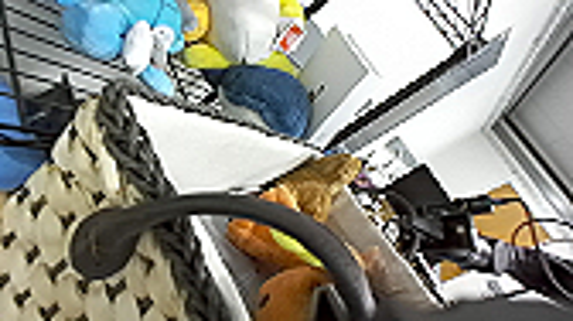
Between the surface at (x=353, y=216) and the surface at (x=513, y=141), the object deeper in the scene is the surface at (x=513, y=141).
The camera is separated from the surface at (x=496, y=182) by 3435 mm.
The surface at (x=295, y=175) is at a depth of 434 mm.
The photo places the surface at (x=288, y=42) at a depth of 552 mm.
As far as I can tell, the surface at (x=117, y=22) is 324 mm from the camera.
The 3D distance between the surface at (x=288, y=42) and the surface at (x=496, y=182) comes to 3774 mm.
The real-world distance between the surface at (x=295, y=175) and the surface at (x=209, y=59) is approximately 267 mm.
